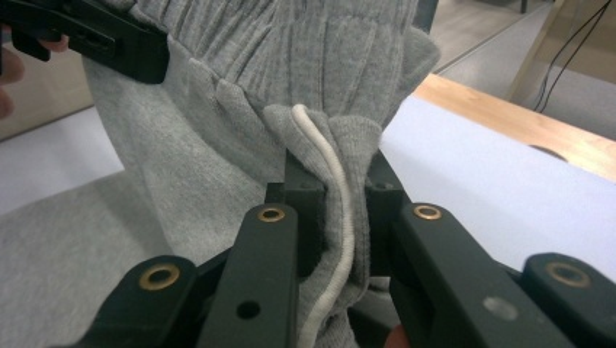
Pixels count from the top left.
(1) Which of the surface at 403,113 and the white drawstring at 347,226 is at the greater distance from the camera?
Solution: The surface at 403,113.
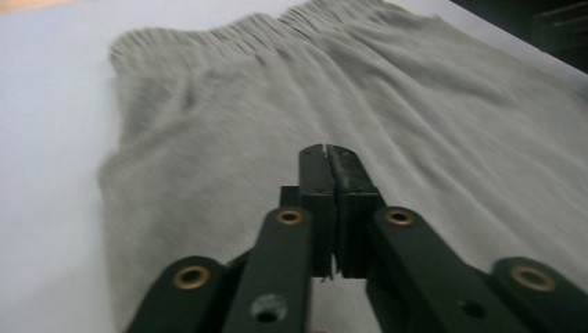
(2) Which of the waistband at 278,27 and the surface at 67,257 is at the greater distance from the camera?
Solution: The waistband at 278,27.
